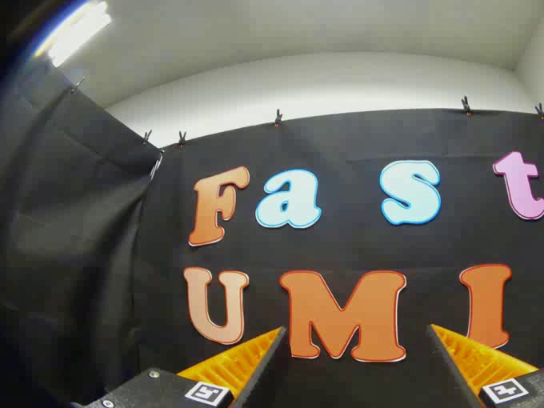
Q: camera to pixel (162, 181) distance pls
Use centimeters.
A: Roughly 133.3 cm.
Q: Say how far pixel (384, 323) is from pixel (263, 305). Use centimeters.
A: approx 37.8 cm
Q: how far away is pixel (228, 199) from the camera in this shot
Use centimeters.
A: The depth is 108.1 cm.
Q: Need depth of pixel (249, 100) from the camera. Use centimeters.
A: The camera is 191.9 cm from pixel (249, 100).
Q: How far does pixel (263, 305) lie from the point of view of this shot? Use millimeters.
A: 783 mm from the camera.
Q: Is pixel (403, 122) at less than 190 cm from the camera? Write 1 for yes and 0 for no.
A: 1
